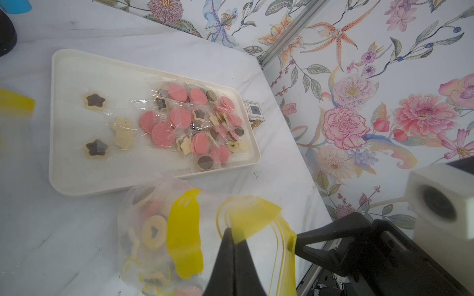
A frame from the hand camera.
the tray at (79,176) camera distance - 23 cm
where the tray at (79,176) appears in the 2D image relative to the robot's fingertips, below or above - Above
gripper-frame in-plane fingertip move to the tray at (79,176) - Left: 21 cm; down: 5 cm
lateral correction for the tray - Left
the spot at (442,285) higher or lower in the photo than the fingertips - Lower
